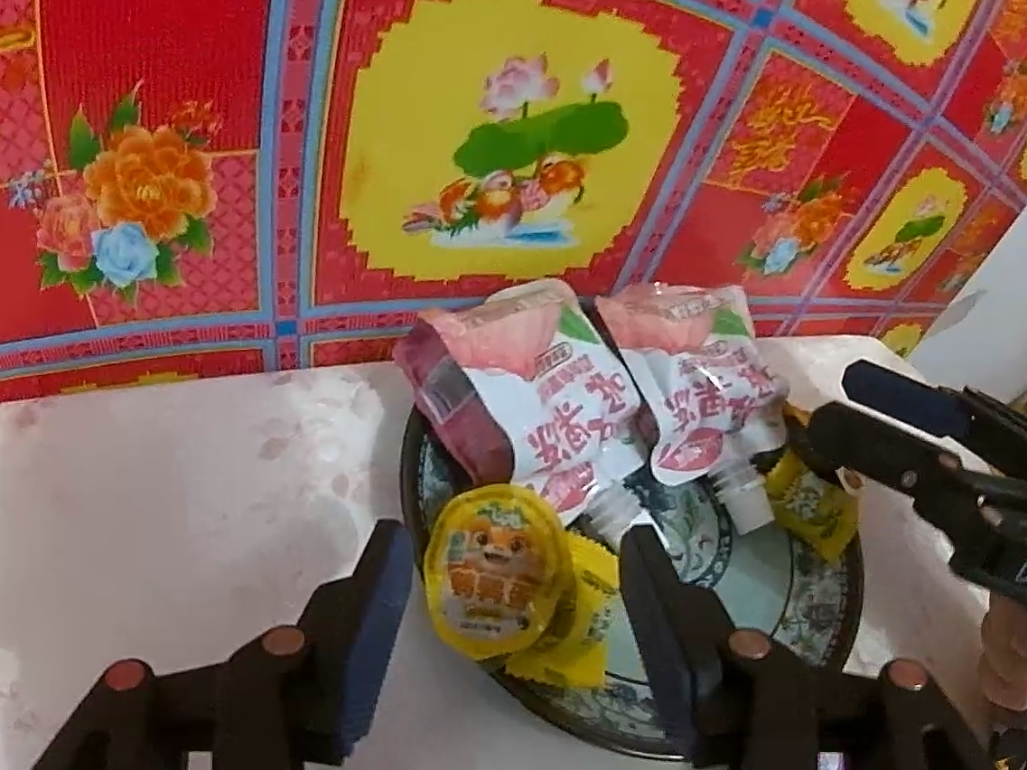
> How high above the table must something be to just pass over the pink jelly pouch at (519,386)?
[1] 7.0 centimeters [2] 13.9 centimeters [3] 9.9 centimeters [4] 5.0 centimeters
4
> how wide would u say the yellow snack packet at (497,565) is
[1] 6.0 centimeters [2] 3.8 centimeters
2
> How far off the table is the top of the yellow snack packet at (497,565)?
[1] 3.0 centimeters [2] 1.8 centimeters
1
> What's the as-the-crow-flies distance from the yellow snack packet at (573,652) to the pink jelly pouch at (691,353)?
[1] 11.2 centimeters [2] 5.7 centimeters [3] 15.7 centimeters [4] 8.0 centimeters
1
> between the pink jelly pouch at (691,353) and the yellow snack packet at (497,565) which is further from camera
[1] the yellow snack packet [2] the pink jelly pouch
2
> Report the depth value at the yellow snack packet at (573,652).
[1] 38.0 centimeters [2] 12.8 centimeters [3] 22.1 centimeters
2
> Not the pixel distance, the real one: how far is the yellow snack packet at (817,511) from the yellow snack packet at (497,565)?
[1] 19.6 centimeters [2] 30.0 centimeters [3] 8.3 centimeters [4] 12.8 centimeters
4
